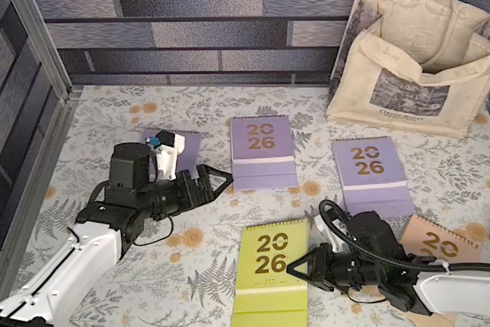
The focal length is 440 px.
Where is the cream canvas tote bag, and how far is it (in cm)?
(419, 57), 115.0 cm
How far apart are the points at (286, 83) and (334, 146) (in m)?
0.274
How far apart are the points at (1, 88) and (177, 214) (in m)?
0.528
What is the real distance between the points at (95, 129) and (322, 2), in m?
0.655
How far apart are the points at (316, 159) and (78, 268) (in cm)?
66.8
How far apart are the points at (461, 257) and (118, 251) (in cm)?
70.4
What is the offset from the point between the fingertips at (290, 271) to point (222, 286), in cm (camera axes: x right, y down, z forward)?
-13.3, 4.1, 3.2
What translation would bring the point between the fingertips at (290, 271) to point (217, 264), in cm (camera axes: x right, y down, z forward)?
-14.5, 0.6, 6.1
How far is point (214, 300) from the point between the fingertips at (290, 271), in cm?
16.0
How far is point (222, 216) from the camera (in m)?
0.984
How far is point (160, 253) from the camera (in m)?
0.930
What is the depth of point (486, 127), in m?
1.153
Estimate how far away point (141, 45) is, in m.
1.172
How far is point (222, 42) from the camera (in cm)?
117.0
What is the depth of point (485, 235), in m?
0.959
